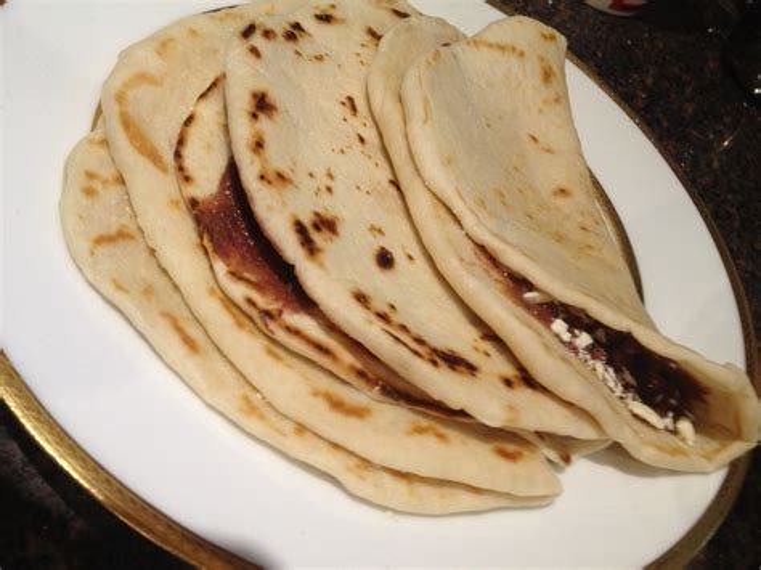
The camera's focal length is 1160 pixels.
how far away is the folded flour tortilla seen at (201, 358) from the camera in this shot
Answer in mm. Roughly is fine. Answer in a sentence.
I'd estimate 326 millimetres.
